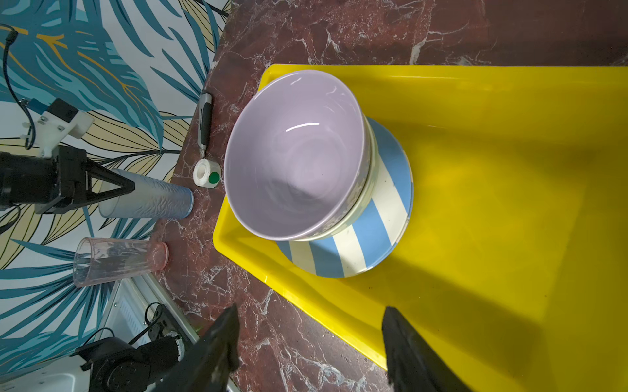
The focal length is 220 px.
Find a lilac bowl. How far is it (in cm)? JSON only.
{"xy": [297, 157], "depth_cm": 26.8}
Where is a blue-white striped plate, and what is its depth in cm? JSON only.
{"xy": [345, 255], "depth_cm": 26.6}
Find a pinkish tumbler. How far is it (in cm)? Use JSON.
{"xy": [108, 259], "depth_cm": 41.1}
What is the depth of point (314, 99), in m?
0.235
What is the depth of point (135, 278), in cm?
56.6
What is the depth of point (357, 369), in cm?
28.0
